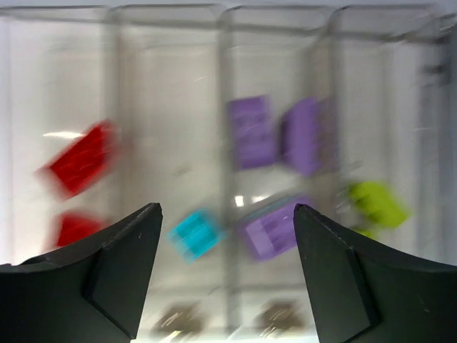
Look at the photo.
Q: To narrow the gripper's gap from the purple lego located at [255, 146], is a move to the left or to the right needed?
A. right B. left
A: A
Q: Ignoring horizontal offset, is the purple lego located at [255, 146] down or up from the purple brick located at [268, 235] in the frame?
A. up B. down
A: A
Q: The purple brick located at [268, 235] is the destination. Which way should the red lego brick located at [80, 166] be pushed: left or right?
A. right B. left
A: A
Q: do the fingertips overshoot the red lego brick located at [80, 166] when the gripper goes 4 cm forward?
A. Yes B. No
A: B
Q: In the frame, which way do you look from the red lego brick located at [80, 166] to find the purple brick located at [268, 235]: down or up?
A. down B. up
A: A
